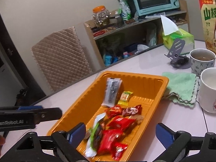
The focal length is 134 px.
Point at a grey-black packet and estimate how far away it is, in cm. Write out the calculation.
Position in the image: (112, 91)
Edge pixels: (106, 106), (115, 78)
Size in pixels = √((115 − 106)² + (106 − 78)²) = 29 px
Real size ≈ 8.8 cm
Depth = focal length × real size / size in pixels = 134 × 8.8 / 29 = 40.7 cm
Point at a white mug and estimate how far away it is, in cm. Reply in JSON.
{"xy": [213, 91], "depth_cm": 22.2}
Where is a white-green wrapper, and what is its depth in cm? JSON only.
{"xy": [94, 135], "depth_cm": 29.3}
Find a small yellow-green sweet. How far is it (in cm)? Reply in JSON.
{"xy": [124, 97], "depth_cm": 38.6}
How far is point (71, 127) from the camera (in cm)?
33.3
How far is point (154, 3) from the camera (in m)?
0.94
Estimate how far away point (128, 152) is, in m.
0.21
